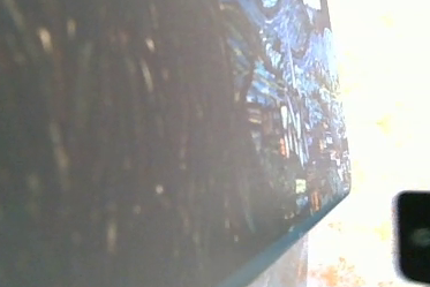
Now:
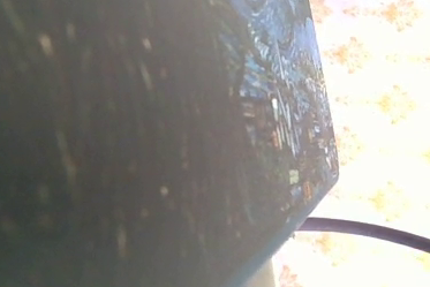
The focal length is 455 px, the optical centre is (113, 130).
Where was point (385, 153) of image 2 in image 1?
out of view
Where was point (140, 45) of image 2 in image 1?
moved
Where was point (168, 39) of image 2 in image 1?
moved
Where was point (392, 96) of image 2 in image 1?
out of view
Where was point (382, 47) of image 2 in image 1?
out of view
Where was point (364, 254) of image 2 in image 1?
out of view
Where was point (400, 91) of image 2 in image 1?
out of view
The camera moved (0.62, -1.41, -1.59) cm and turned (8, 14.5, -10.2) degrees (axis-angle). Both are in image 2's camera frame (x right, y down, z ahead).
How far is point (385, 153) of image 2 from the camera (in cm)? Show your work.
Same point in image 1: out of view, so can't triangulate
Depth ≈ 64.0 cm
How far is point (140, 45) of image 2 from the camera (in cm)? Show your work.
Same point in image 1: it moved, so can't triangulate
Depth ≈ 6.0 cm
